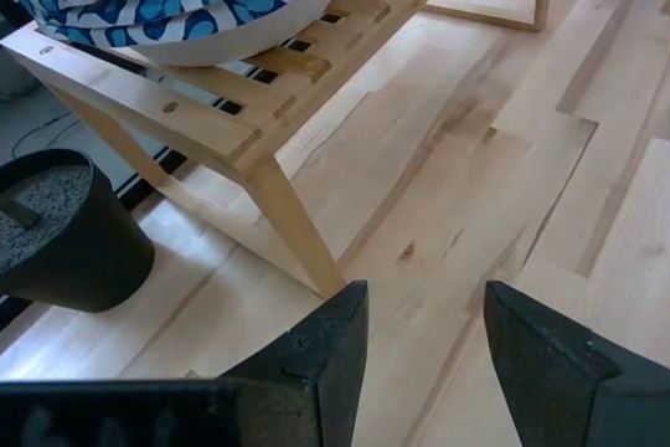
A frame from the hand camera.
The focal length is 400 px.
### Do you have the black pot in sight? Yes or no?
Yes.

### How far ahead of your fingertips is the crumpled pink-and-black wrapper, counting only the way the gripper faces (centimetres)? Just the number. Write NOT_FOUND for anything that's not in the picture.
NOT_FOUND

